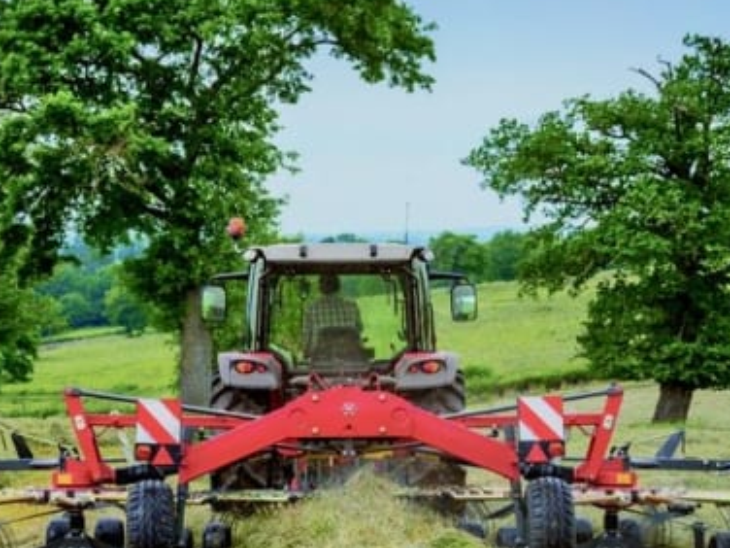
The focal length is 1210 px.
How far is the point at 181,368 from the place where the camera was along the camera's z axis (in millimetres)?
22262

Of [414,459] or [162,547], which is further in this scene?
[414,459]

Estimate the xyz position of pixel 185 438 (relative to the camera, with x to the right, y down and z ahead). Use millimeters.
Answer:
(-1173, 1070, 7874)

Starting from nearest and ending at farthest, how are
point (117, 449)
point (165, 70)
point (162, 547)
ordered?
point (162, 547) → point (117, 449) → point (165, 70)

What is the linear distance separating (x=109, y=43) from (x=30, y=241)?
13.3ft

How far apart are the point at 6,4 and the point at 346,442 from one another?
15719mm

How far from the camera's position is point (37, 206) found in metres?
20.7

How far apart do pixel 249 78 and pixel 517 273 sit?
7.67 m

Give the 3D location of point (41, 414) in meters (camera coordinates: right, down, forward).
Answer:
(-8.01, 3.49, 29.77)

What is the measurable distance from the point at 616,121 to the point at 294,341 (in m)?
16.5

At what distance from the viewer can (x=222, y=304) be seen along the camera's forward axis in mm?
9811

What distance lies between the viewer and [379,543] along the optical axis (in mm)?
6635

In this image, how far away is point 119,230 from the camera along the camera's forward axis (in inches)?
845

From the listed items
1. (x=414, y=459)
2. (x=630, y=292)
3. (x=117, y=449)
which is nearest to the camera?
(x=414, y=459)

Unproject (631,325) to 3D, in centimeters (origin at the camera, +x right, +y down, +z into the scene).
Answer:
(543, 105, 2490)

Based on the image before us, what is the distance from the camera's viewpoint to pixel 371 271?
33.9 feet

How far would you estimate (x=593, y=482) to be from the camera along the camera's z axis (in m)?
8.14

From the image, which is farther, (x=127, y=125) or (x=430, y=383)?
(x=127, y=125)

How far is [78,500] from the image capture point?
7991mm

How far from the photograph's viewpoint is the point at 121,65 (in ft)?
67.4

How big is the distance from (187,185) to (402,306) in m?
11.6

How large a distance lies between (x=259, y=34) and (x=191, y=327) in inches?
216

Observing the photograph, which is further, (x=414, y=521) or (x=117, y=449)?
(x=117, y=449)
